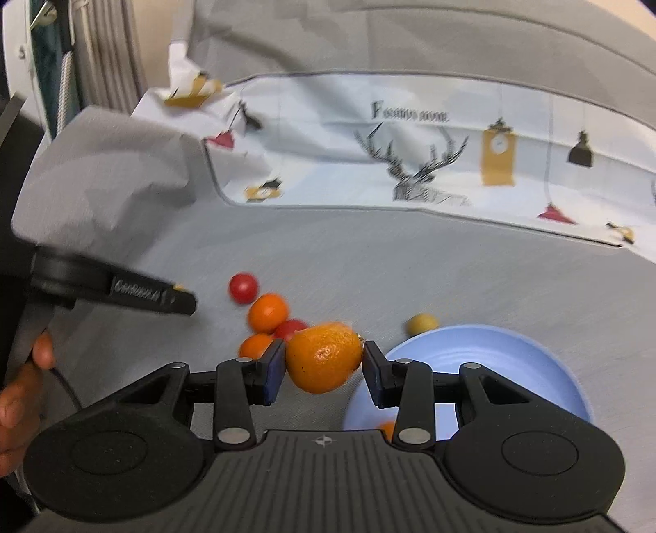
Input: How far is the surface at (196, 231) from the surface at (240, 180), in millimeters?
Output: Roughly 133mm in a straight line.
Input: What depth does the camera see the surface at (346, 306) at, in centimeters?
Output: It's roughly 30.3cm from the lens.
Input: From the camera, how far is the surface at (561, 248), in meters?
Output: Around 0.334m.
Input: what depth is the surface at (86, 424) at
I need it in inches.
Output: It's roughly 1.9in from the lens.
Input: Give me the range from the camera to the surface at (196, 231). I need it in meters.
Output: Somewhere near 0.399m.
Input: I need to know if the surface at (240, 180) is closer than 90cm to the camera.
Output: Yes.
